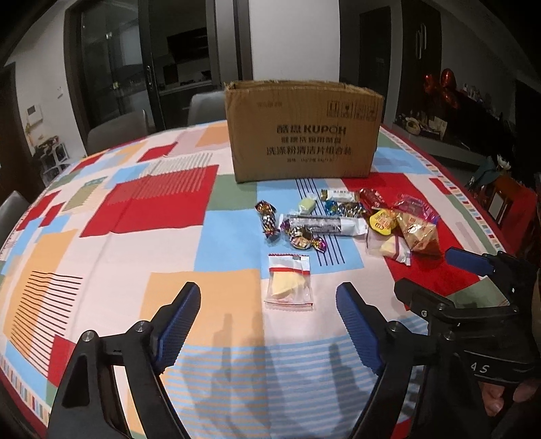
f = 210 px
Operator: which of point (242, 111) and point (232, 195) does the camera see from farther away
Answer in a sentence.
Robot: Point (232, 195) is further away.
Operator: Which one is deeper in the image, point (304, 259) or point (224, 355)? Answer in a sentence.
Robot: Point (304, 259) is further.
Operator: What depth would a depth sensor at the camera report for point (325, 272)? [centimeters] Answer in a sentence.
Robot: I'd estimate 20.4 cm.
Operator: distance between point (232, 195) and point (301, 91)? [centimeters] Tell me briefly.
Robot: Looks like 17.9 cm.
